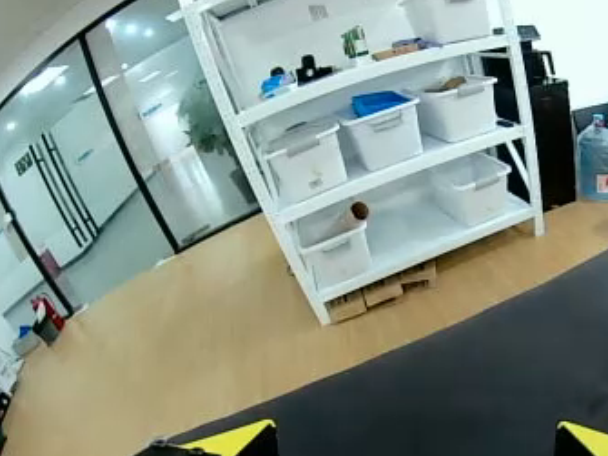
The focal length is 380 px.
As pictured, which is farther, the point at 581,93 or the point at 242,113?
the point at 581,93

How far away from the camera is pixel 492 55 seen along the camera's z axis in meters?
1.482

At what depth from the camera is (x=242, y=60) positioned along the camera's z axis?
162.7 centimetres

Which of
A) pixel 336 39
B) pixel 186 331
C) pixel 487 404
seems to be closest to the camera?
pixel 487 404

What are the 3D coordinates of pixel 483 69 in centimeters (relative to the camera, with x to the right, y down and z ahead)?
(82.7, -82.4, 164.5)

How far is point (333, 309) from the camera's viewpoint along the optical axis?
1.647 meters

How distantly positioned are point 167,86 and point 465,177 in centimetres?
224.4

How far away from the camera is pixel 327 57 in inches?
64.67

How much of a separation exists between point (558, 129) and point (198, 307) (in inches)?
86.19

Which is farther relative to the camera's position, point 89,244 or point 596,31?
point 89,244

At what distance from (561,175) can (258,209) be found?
88.73 inches

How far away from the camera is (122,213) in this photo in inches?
119.46

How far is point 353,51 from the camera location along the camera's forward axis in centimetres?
135.3

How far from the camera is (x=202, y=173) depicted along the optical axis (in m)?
2.992

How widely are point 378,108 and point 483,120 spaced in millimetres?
427

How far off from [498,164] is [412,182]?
484 mm

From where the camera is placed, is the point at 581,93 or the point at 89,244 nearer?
the point at 581,93

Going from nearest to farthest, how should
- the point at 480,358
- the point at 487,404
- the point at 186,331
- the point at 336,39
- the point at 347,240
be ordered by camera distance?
the point at 487,404, the point at 480,358, the point at 347,240, the point at 336,39, the point at 186,331

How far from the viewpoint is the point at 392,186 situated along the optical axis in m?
1.922

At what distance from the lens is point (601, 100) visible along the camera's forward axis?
170.8cm

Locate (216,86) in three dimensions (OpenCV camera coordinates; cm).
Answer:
(-32.6, -49.1, 125.6)

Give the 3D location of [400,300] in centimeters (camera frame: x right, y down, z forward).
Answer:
(40.9, 31.1, 157.8)

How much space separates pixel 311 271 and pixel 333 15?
45.68 inches
